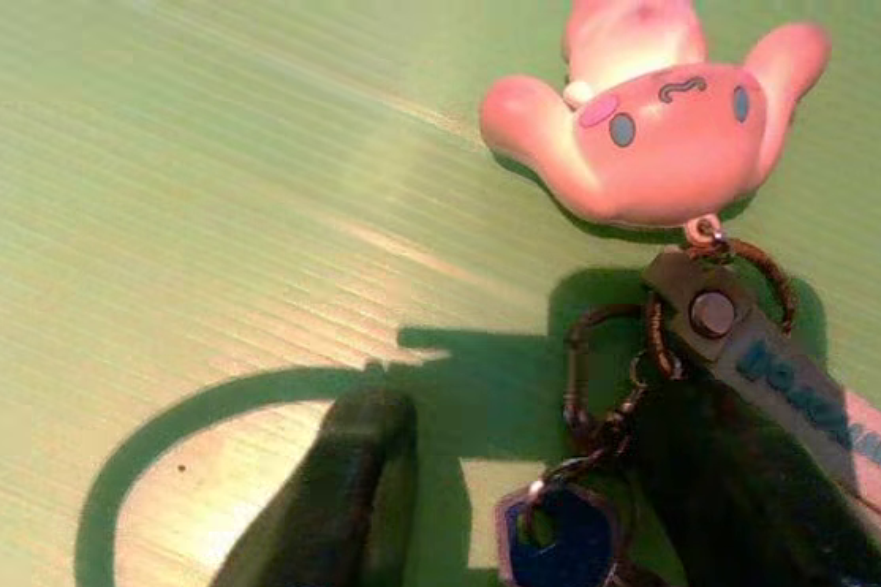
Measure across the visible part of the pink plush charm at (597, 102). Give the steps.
Physical size ~ 4.5 cm
Edges: (494, 82), (783, 139)
Apparent size = sqrt((783 - 494)**2 + (139 - 82)**2) = 295 px
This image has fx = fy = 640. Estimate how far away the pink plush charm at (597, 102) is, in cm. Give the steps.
Depth = focal length * physical size / apparent size = 640 * 4.5 / 295 = 9.8 cm
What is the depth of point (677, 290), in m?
0.10
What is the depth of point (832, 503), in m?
0.07
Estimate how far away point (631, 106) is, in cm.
9.4
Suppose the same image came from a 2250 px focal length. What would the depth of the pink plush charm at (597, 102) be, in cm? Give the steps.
Depth = focal length * physical size / apparent size = 2250 * 4.5 / 295 = 34.3 cm
